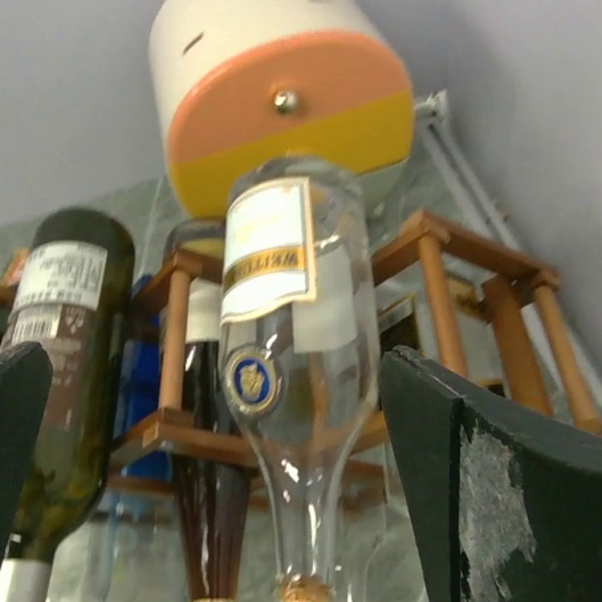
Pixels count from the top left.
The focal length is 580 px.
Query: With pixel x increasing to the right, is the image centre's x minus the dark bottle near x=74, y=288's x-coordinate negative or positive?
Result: positive
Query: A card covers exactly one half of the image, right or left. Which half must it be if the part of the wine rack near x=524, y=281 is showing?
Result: left
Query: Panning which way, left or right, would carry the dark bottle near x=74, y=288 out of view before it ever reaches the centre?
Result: right
